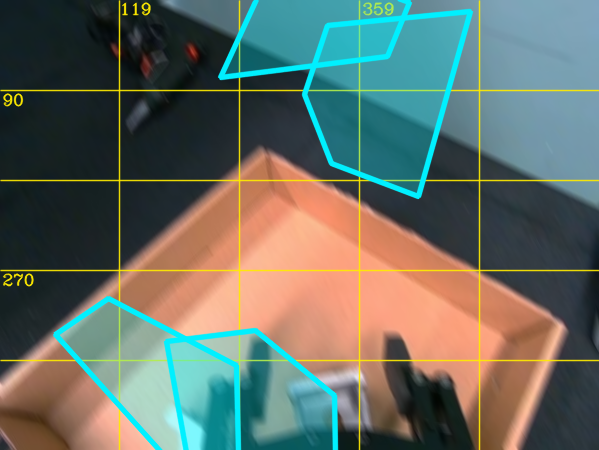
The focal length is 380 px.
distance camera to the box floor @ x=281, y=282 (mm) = 241
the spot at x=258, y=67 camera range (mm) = 365
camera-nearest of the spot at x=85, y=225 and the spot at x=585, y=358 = spot at x=585, y=358
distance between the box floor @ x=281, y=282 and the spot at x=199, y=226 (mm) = 63
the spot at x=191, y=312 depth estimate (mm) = 230
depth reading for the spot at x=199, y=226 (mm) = 232
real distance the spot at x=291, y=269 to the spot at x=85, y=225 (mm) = 154
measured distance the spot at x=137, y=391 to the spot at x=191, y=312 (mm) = 51
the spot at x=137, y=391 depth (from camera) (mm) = 205
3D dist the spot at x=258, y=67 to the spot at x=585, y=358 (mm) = 345
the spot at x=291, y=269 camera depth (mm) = 246
